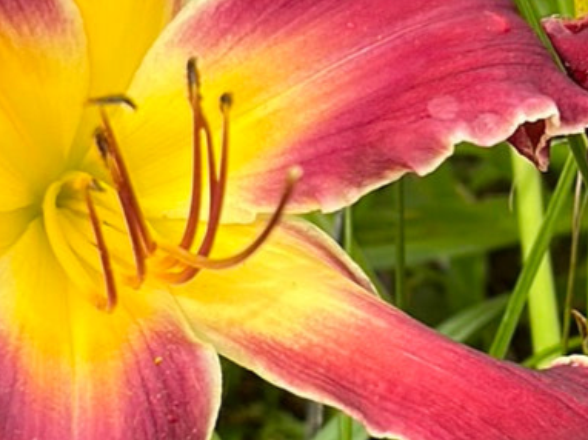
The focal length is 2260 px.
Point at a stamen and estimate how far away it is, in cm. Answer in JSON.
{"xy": [196, 153], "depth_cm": 39.9}
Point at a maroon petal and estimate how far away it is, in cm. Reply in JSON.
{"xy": [348, 59], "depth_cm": 41.1}
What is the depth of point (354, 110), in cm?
41.1
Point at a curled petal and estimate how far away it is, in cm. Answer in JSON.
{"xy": [431, 371], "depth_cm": 39.3}
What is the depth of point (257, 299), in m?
0.414
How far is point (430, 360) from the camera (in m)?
0.394
